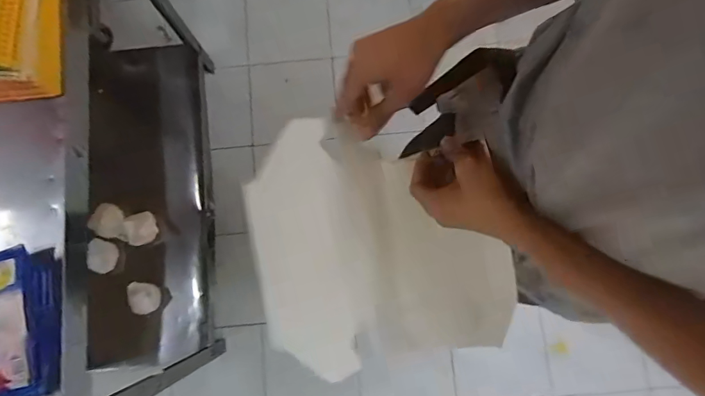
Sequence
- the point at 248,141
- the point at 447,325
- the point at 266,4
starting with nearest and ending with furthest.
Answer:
1. the point at 447,325
2. the point at 248,141
3. the point at 266,4

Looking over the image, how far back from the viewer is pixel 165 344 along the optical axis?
4.294 feet

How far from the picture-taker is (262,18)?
1762mm

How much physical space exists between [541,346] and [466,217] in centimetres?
127.8

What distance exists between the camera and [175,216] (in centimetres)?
138.7

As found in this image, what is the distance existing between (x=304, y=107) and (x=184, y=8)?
595 mm

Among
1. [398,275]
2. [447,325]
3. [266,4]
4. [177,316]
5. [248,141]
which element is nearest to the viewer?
[447,325]

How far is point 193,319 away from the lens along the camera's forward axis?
1.364 meters

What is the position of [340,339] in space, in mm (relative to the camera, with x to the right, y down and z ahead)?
(-15, 174, 539)

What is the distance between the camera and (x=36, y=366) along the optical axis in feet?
1.850

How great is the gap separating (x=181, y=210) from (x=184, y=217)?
2.5 centimetres

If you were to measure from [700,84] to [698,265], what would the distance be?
120 mm

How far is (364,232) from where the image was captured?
615mm

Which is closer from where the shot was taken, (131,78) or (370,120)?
(370,120)

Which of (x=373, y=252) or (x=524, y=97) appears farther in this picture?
(x=373, y=252)

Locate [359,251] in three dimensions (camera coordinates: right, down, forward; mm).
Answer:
(9, 74, 605)

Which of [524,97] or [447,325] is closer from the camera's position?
[524,97]

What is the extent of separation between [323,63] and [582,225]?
146.1cm

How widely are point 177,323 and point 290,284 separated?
0.916 meters

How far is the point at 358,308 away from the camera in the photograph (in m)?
0.563

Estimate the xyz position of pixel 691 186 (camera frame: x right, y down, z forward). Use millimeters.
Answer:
(181, -6, 236)

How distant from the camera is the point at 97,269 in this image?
127.2 cm

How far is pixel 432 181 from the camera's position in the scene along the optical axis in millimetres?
479
